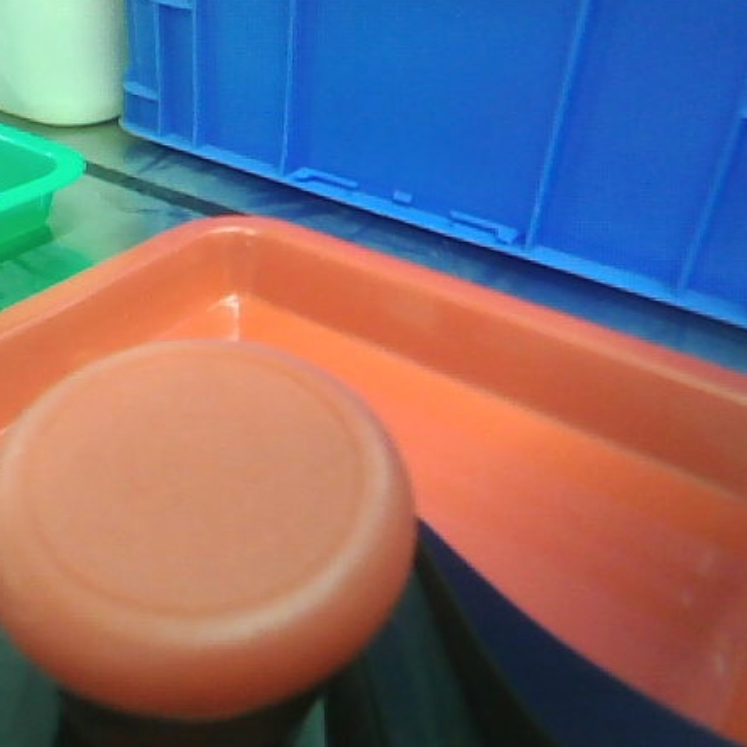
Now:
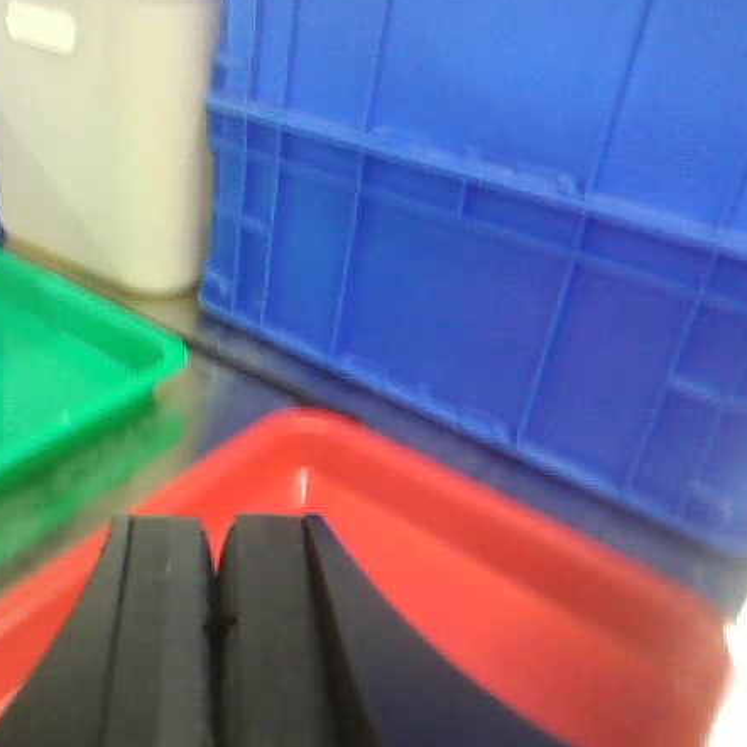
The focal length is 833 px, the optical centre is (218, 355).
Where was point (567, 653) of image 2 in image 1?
[607, 494]
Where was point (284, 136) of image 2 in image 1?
out of view
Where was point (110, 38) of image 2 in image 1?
out of view
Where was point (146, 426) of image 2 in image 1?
[35, 256]
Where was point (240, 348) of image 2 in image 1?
[170, 178]
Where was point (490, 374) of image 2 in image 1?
[488, 160]
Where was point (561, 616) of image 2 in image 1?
[597, 447]
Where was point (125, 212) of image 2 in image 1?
[19, 15]
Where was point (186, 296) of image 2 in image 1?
[106, 125]
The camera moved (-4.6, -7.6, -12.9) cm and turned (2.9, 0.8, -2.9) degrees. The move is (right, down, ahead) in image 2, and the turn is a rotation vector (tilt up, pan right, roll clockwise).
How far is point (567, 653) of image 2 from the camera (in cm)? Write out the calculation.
Match in image 1: (607, 494)
Lens distortion: small
Without the rotation = (607, 494) rotated by (-2.9, -0.8, 2.9) degrees = (588, 556)
Shift in y = 556 − 653 = -97 px
Pixels from centre = 556 − 355 = 201 px
Depth = (focal length × move down − pixels from centre × move ahead) / shift = (833 × (-7.6) − 201 × (-12.9)) / (-97) = (-6330.8 − (-2592.9)) / (-97) = -3737.9 / (-97) = 38.5 cm
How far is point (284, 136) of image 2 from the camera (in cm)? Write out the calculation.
Match in image 1: out of view, so can't triangulate
Estimated depth ≈ 55.6 cm
